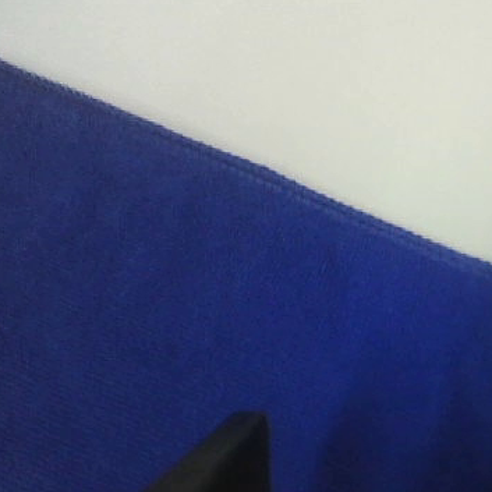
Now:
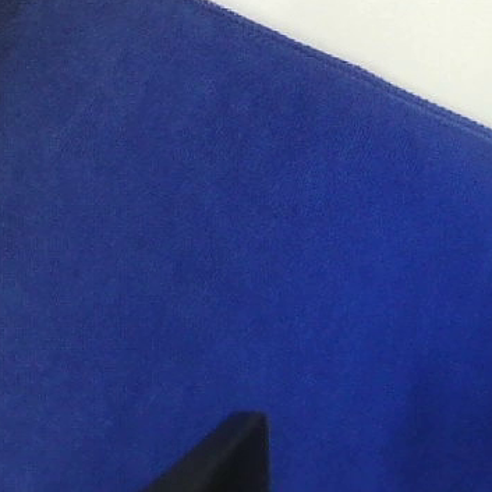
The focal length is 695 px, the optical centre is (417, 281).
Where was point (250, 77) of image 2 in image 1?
[123, 179]
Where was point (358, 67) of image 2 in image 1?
[265, 168]
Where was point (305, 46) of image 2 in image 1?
[198, 143]
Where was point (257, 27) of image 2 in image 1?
[137, 120]
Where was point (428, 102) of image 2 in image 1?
[352, 208]
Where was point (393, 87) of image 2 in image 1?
[308, 190]
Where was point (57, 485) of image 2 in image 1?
out of view
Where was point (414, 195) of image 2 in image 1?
[333, 325]
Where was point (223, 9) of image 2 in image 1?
[95, 99]
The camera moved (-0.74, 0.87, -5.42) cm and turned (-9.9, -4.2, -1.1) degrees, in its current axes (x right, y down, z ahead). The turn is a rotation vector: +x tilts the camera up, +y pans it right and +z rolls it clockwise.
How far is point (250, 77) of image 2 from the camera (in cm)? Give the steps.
Same point in image 1: (123, 179)
Lens distortion: small
Corrected for the turn = (123, 179) rotated by (9.9, 4.2, 1.1) degrees = (174, 51)
Parallax in x = 174 − 250 = -76 px
Pixels from centre = 174 − 417 = -243 px
Depth = (focal length × move right − pixels from centre × move ahead) ÷ parallax = (695 × (-0.74) − (-243) × (-5.42)) ÷ (-76) = (-514.3 − 1317.06) ÷ (-76) = -1831.36 ÷ (-76) = 24.1 cm
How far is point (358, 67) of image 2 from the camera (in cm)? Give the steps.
Same point in image 1: (265, 168)
Lens distortion: small
Corrected for the turn = (265, 168) rotated by (9.9, 4.2, 1.1) degrees = (316, 40)
Parallax in x = 316 − 358 = -42 px
Pixels from centre = 316 − 417 = -101 px
Depth = (focal length × move right − pixels from centre × move ahead) ÷ parallax = (695 × (-0.74) − (-101) × (-5.42)) ÷ (-42) = (-514.3 − 547.42) ÷ (-42) = -1061.72 ÷ (-42) = 25.3 cm
